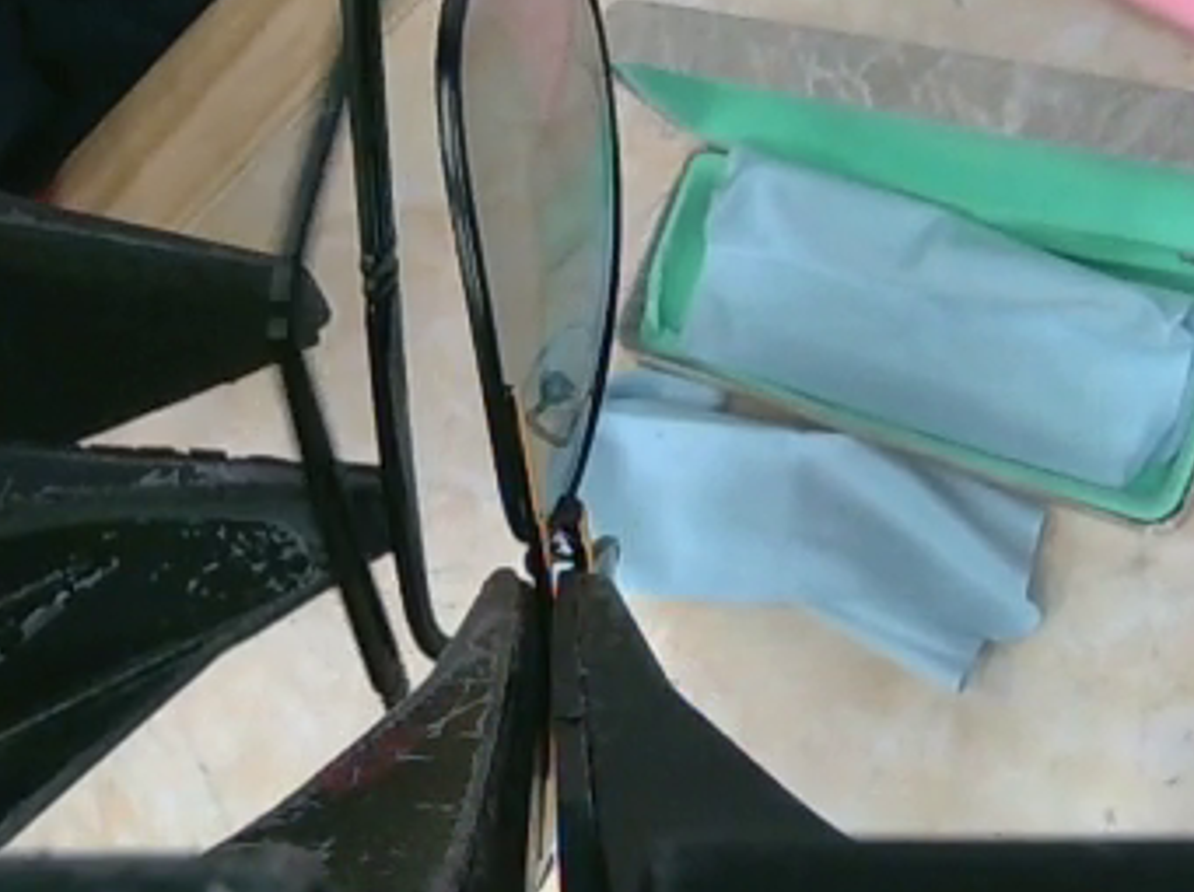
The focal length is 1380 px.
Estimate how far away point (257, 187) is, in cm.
49.9
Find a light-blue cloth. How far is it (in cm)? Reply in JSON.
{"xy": [723, 505], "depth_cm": 37.5}
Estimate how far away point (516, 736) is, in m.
0.097
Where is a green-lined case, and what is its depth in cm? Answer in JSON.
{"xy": [1136, 180], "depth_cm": 29.2}
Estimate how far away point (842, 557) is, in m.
0.359
